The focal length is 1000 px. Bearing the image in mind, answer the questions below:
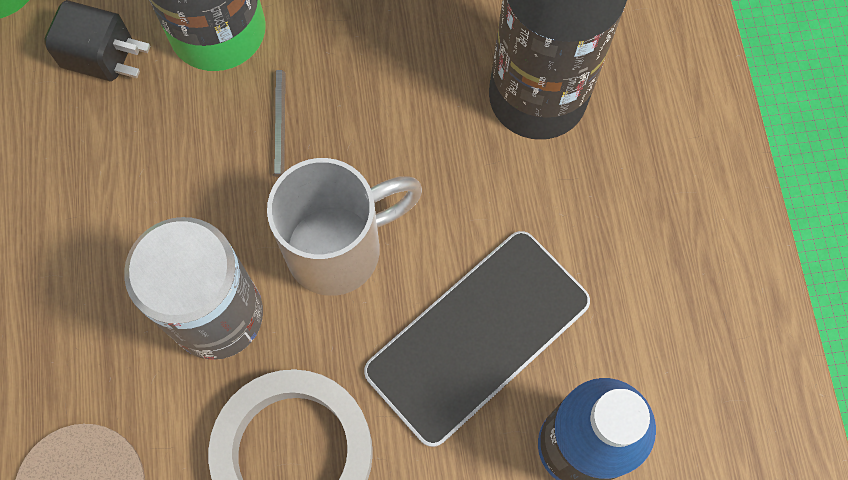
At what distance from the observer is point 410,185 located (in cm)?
66.0

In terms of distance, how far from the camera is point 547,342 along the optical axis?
695mm

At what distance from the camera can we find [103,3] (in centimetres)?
78.2

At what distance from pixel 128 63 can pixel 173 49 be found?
3.6 cm

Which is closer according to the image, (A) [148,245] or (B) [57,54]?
(A) [148,245]

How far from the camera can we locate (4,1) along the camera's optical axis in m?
0.762

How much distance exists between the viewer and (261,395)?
66.6cm

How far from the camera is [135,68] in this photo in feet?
2.459

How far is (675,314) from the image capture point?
0.709 meters

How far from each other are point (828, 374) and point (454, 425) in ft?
0.870

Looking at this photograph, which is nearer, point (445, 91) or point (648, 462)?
point (648, 462)

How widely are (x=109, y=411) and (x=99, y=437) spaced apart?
19 millimetres

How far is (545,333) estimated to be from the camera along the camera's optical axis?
0.696 metres

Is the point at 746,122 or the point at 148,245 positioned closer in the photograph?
the point at 148,245

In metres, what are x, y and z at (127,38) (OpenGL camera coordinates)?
(-0.226, 0.153, -0.758)

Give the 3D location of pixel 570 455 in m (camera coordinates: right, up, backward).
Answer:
(0.085, -0.125, -0.576)

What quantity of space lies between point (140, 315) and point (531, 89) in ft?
1.040

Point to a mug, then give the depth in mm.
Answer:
[332,221], 725 mm
